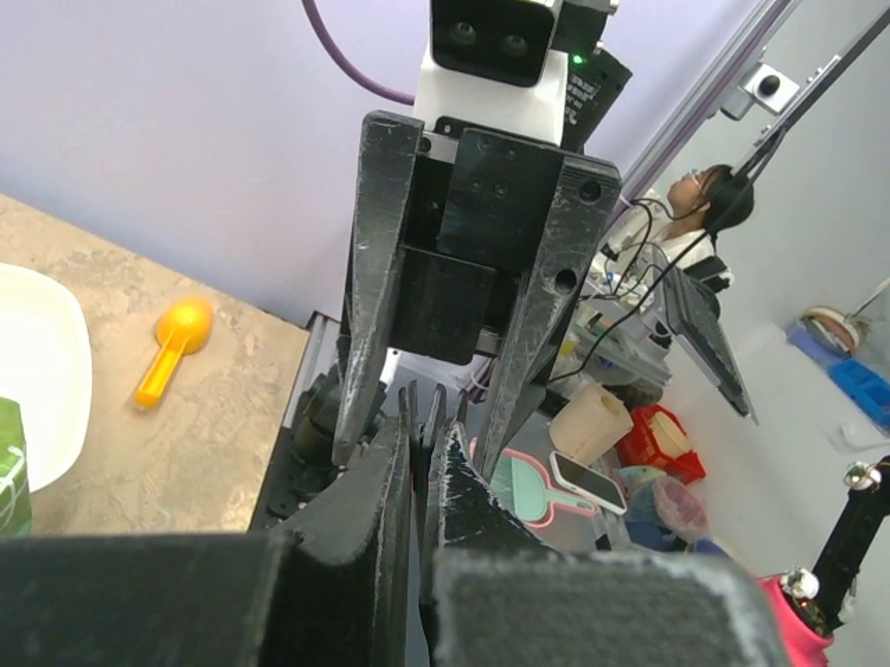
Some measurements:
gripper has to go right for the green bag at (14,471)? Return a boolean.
false
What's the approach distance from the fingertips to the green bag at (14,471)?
61 millimetres
